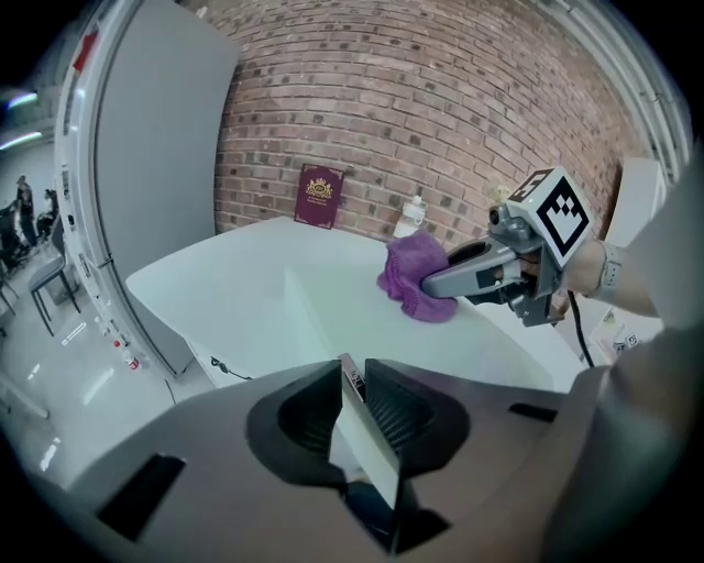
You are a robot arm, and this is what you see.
Q1. What's the distance between the spot at (292, 337) and the spot at (380, 165)?
A: 351 mm
B: 624 mm
A1. B

Q2. For this image, determine the depth of the spot at (366, 241).
A: 614 mm
B: 302 mm
A2. A

Q3. Given the spot at (282, 195) and the spot at (292, 337), return the one closer to the camera.
A: the spot at (292, 337)
B: the spot at (282, 195)
A3. A

Q4. Which is further off, the spot at (228, 208) or the spot at (431, 302)?
A: the spot at (431, 302)
B: the spot at (228, 208)
A4. B

Q5. From where this photo was taken, how far away is the spot at (380, 165)?
A: 536 mm
B: 946 mm
A5. A

Q6. Tell me if the spot at (231, 290) is nearer to the camera than 400 mm.
A: Yes
B: No
A6. A

